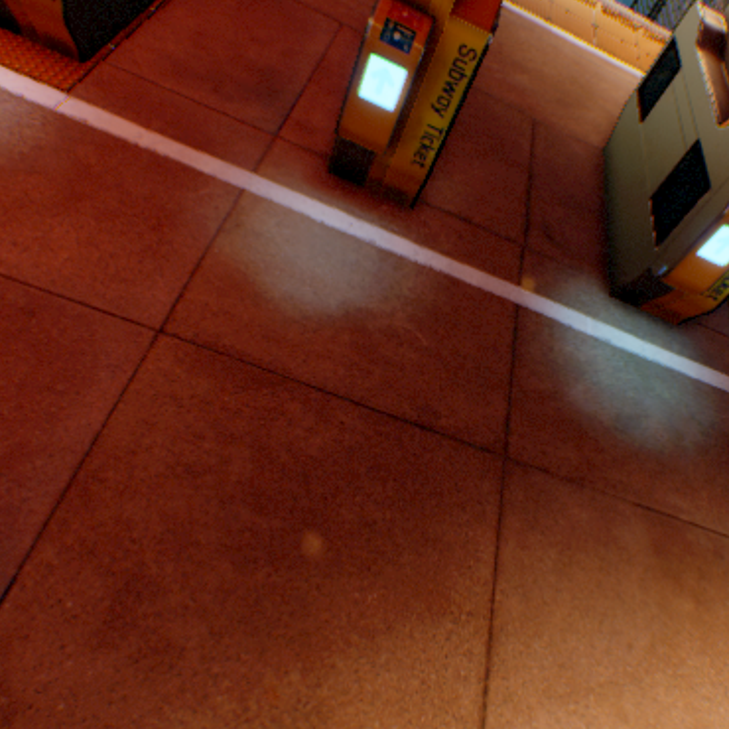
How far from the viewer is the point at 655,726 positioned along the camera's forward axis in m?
2.13

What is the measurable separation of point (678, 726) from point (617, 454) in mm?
1163

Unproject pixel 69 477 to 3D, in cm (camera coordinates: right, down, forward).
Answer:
(-92, 37, 211)

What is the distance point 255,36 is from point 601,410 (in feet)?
9.99

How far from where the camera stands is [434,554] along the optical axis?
2.30 m

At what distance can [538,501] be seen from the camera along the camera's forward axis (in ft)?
8.45

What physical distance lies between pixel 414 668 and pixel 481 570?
46cm

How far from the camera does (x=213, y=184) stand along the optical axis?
3136mm

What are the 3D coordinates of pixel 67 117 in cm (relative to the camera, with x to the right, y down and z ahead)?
(-132, -111, 311)

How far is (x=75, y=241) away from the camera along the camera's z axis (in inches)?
106

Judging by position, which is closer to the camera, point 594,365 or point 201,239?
point 201,239

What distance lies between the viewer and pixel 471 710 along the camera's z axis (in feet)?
6.55

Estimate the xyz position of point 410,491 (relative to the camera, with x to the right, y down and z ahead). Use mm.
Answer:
(191, 499, 2431)

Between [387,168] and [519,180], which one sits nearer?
[387,168]

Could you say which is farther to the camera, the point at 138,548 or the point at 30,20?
the point at 30,20

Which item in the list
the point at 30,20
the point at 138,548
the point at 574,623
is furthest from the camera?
the point at 30,20

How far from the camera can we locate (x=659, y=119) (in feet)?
12.6

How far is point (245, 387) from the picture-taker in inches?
98.5

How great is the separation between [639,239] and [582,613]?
217 centimetres

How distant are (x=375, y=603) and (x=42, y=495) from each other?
111cm

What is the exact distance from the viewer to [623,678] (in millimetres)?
2203

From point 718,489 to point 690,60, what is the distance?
2587mm

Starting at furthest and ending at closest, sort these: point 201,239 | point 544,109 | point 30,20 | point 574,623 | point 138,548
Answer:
point 544,109 → point 30,20 → point 201,239 → point 574,623 → point 138,548
